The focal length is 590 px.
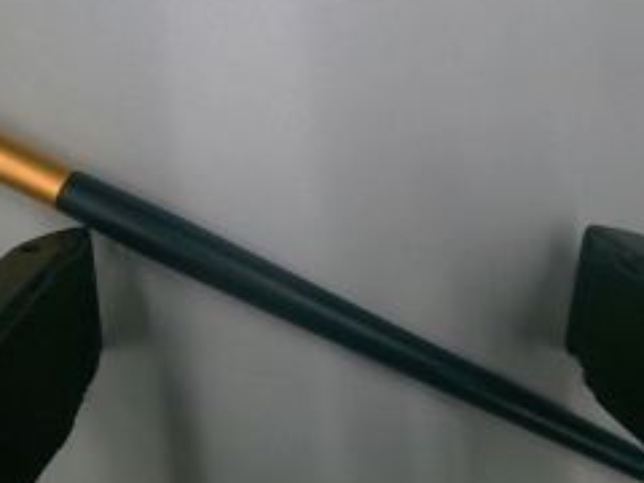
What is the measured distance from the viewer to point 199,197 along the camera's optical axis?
0.098m

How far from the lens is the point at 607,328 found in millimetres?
84

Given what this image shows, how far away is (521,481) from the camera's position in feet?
0.353

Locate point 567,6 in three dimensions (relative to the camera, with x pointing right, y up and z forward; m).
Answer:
(0.041, 0.040, 0.099)

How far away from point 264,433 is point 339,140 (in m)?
0.053

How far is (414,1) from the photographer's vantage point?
97 millimetres

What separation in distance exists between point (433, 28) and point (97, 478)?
0.320 feet

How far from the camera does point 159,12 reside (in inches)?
3.73

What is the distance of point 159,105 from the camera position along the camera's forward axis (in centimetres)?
9.6

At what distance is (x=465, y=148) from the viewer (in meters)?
0.101

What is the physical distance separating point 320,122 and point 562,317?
5.4 cm

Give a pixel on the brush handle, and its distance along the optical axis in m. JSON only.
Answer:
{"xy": [250, 280], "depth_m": 0.096}

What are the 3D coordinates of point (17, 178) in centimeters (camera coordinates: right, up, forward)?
(-4.9, 1.0, 9.1)

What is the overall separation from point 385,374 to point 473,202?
3.3 cm

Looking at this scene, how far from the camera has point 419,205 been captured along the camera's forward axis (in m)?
0.101
